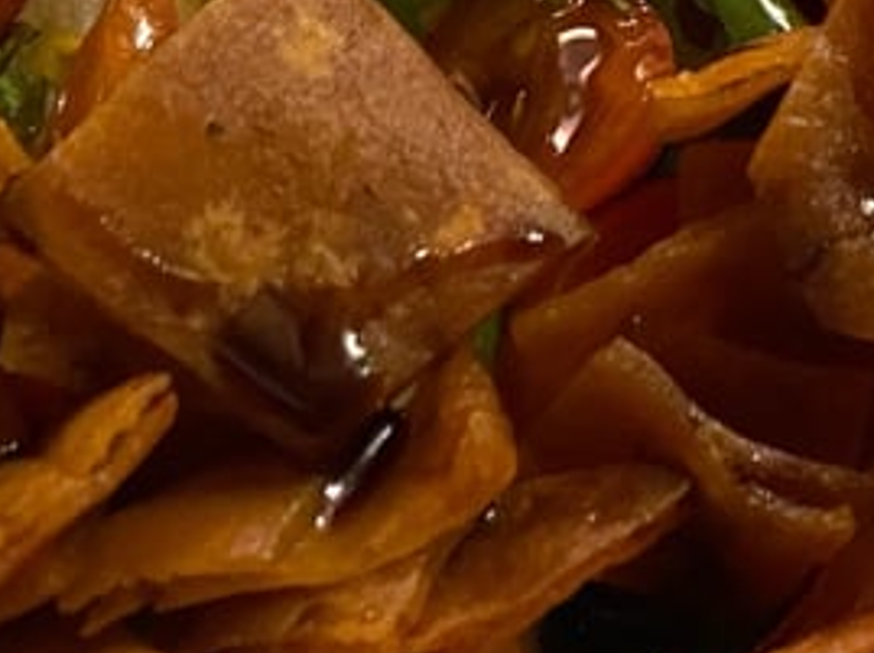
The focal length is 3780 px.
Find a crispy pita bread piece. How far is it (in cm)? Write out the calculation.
Position in the image: (294, 203)
Opposite edges: (47, 157), (553, 261)
Apparent size = sqrt((553 - 47)^2 + (261 - 157)^2) = 517 px
Physical size: about 4.6 cm
Distance from the camera = focal length * physical size / apparent size = 3780 * 4.6 / 517 = 33.6 cm
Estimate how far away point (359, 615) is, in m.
0.329
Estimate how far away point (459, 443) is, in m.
0.334
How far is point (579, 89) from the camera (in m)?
0.366
